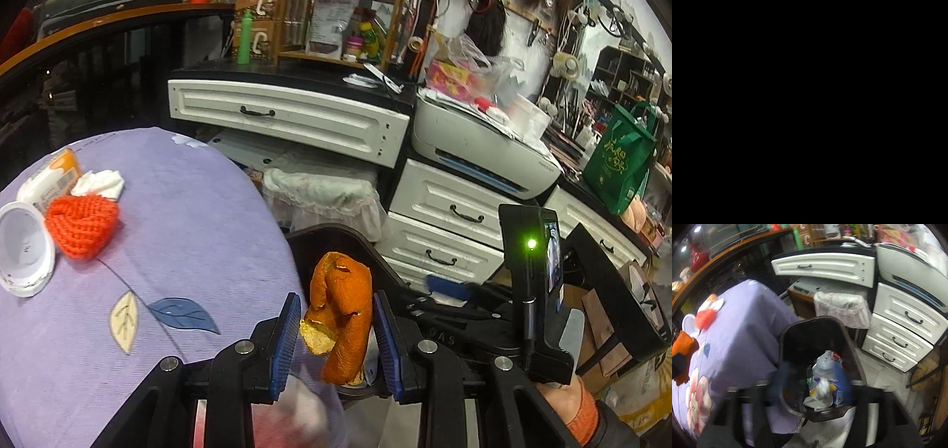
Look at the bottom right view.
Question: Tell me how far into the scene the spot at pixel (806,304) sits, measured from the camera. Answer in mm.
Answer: Around 868 millimetres

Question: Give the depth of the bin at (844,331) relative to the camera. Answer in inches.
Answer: Around 12.0 inches

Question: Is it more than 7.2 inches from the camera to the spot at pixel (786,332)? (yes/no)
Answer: Yes

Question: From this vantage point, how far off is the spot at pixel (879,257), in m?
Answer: Around 0.248 metres

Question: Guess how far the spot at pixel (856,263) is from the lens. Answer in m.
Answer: Around 0.349 metres

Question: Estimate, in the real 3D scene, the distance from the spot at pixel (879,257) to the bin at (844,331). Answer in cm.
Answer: Around 32.3 centimetres

